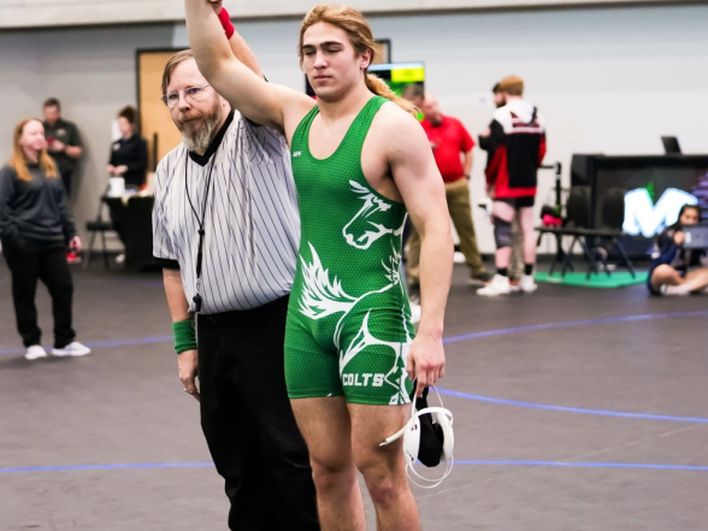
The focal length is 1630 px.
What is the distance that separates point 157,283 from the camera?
17.8 meters

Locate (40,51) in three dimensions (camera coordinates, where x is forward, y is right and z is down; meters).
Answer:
(22.54, -4.35, -2.97)

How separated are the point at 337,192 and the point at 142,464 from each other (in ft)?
11.4

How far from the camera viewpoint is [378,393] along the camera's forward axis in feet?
15.1

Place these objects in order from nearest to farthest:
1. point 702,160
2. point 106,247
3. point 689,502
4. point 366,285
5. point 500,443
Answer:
point 366,285
point 689,502
point 500,443
point 702,160
point 106,247

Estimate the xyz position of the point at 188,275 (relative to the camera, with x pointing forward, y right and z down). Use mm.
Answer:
(5224, -531, 31)

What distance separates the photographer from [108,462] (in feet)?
25.7

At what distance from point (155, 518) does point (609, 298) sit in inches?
378

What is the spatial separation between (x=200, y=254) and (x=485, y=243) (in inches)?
637

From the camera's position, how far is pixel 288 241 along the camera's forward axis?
199 inches

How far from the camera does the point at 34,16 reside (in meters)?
21.6

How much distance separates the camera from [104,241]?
20.4m

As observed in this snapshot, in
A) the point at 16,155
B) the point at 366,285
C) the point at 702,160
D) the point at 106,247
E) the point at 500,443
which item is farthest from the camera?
the point at 106,247

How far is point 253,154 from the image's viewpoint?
5.08 metres

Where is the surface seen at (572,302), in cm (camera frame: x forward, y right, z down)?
(1517, 201, 34)

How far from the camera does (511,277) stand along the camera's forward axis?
654 inches

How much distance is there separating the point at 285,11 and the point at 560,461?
13.7 meters

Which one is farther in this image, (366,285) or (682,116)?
(682,116)

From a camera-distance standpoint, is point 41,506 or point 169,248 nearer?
point 169,248

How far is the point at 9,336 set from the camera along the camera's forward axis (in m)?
13.3

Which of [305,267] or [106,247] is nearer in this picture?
[305,267]

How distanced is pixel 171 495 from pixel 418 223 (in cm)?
291

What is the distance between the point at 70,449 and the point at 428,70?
1330 cm
